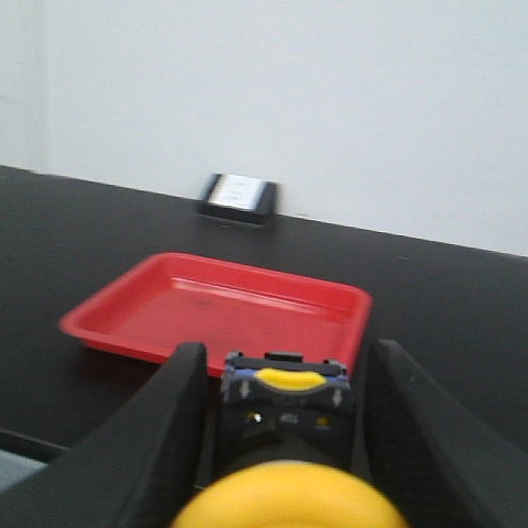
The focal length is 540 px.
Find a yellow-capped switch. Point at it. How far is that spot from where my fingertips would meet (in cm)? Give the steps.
Where the fingertips would meet: at (287, 383), depth: about 12.0 cm
Yellow-capped switch: at (285, 380), depth: about 11.0 cm
Forward = object depth - fingertip depth = 11.0 - 12.0 = -1.0 cm
Right of the fingertips: about 0.0 cm
Down from the fingertips: about -0.3 cm
Total distance = sqrt(forward^2 + right^2 + down^2) = sqrt((-1.0)^2 + 0.0^2 + (-0.3)^2) = 1.0 cm
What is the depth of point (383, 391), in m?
0.103
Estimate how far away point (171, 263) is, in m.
0.829
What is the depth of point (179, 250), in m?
0.934
